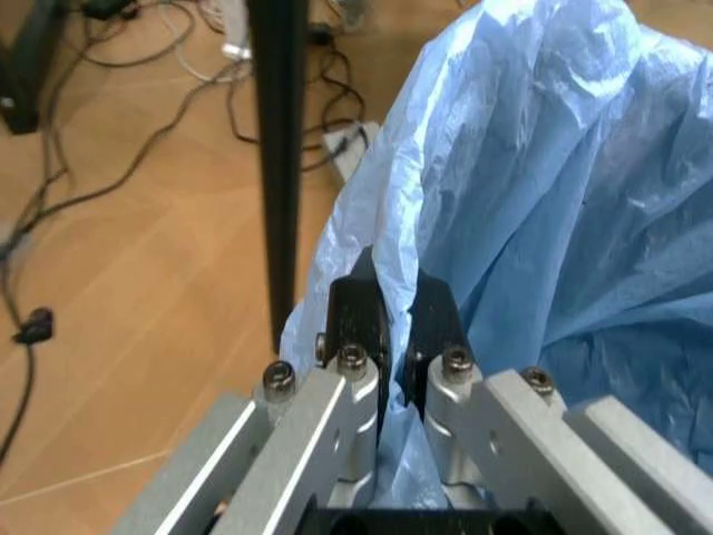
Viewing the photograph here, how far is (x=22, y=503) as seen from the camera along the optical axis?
433 millimetres

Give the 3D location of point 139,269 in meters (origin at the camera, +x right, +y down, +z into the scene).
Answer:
(-0.376, 0.002, 0.623)

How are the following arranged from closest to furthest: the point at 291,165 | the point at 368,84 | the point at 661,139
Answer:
the point at 661,139
the point at 291,165
the point at 368,84

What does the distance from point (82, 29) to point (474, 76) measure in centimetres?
136.6

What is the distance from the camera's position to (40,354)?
1.748ft

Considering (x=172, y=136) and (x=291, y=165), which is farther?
(x=172, y=136)

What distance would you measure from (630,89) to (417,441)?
131mm

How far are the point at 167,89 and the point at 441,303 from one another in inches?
40.52

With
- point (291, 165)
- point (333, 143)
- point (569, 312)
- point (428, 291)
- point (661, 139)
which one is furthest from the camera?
point (333, 143)

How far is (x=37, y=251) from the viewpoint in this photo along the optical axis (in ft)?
2.079

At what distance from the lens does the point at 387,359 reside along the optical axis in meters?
0.093

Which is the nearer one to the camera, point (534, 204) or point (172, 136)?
point (534, 204)

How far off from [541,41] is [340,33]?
1.138 metres

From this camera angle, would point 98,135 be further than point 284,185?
Yes

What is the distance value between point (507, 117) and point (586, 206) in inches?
2.30

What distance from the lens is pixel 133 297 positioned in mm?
593

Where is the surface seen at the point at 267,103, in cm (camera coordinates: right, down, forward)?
(-6.9, -9.6, 28.2)

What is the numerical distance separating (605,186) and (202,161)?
0.782 meters

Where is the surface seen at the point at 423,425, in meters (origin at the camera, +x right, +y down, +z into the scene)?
(0.018, 0.031, 0.094)

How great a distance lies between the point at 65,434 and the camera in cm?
47.6

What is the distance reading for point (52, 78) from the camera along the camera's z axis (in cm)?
92.3

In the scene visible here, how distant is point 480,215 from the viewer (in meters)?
0.161

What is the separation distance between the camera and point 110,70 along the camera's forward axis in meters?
0.961
